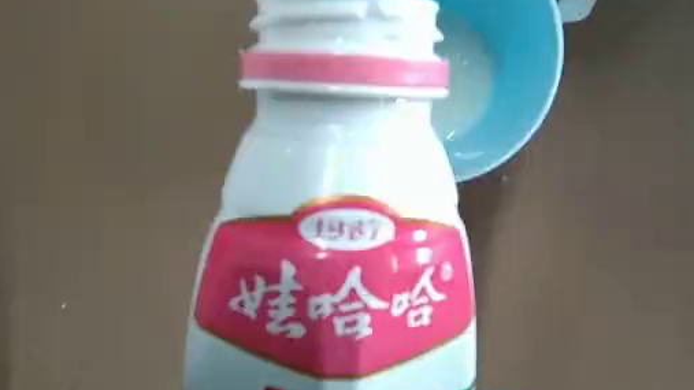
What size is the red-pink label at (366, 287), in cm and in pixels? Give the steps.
True span: about 5.0 cm
Edge pixels: (199, 287), (471, 287)
Apparent span = 471 - 199 = 272 px
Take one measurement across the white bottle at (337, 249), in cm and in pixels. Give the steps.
True span: about 4.8 cm
Edge pixels: (204, 249), (467, 249)
Apparent span = 467 - 204 = 263 px
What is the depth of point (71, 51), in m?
0.24
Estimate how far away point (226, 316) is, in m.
0.09
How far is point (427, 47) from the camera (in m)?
0.09
